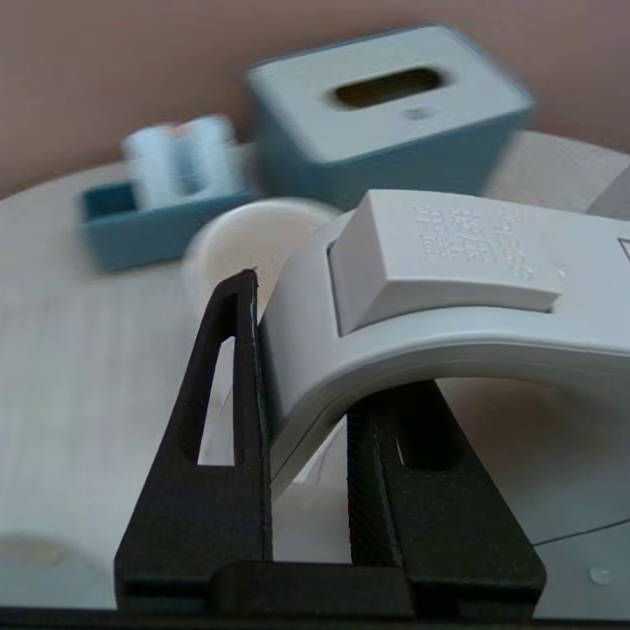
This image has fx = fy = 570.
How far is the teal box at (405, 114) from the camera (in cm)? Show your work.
Actual size ≈ 19.4 cm
Edges: (256, 135), (531, 98)
Size in the image = √((531 - 256)² + (135 - 98)²) = 277 px
Distance = focal length · actual size / size in the image = 570 · 19.4 / 277 = 39.9 cm
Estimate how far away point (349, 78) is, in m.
0.407
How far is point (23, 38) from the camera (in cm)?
38.3
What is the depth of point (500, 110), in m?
0.388
